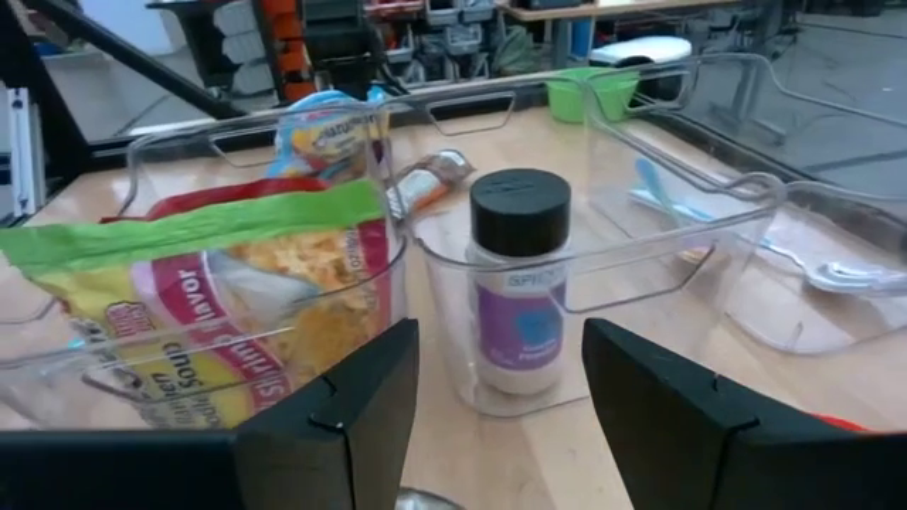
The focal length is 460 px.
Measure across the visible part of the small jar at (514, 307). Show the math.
Real span ≈ 11.5 cm
Opposite edges: (510, 392), (521, 169)
Span in the image = √((521 - 510)² + (392 - 169)²) = 223 px
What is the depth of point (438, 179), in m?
0.443
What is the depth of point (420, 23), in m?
2.109
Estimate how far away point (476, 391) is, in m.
0.252
